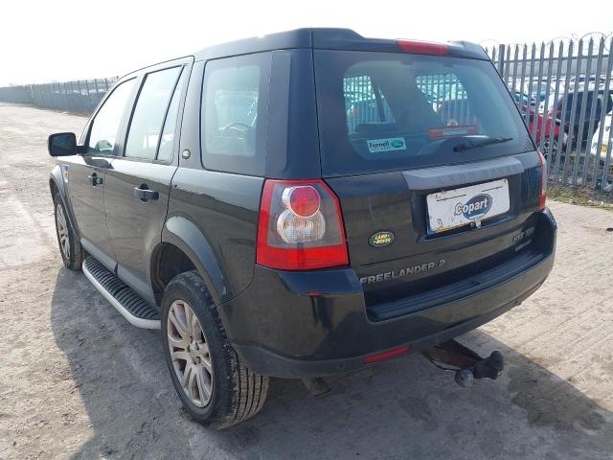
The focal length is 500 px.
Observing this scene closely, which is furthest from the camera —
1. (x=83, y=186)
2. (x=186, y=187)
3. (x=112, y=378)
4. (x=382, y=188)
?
(x=83, y=186)

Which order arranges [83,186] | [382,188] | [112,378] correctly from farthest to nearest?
1. [83,186]
2. [112,378]
3. [382,188]

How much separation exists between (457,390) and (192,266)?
5.43 ft

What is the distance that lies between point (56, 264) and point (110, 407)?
299 cm

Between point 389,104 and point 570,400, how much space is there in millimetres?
1859

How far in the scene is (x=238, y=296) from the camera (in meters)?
2.10

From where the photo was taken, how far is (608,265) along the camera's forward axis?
4.52 metres

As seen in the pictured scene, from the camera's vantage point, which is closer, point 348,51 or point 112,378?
point 348,51

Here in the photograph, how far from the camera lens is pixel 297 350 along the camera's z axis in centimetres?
197

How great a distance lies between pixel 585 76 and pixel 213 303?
24.4 feet

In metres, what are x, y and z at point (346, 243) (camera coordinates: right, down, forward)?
(0.16, 0.05, 1.95)

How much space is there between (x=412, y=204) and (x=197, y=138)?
1.12m

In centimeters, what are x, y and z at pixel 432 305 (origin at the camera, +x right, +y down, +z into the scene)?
(54, 32, 213)

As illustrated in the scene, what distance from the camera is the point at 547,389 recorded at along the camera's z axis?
2.78 m

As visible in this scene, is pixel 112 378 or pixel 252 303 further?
pixel 112 378

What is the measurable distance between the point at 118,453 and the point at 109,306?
194cm

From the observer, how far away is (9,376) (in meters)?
3.19

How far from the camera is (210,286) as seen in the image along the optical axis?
7.39 feet

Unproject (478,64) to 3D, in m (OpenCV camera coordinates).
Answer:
(0.94, -0.91, 2.72)

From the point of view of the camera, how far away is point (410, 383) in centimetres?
292

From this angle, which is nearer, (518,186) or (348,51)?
(348,51)

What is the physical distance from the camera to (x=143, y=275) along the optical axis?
10.2 ft

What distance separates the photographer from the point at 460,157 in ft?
7.66
